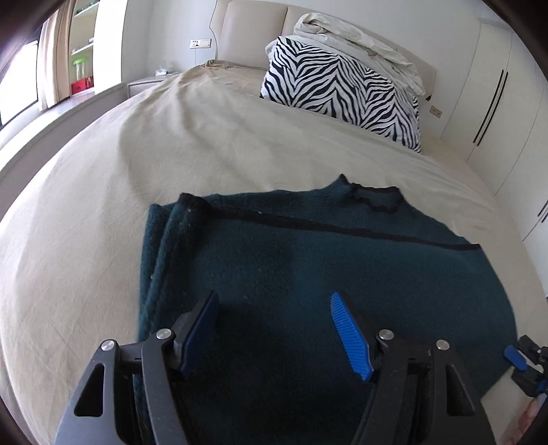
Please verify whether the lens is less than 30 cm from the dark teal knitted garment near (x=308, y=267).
Yes.
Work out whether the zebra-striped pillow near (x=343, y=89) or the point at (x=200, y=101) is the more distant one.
zebra-striped pillow near (x=343, y=89)
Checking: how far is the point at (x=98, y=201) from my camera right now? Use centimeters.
15.2
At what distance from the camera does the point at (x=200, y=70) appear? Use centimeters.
77.8
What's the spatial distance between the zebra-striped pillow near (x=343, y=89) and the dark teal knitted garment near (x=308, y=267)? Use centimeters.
58.5
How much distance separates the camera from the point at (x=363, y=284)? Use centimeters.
14.8
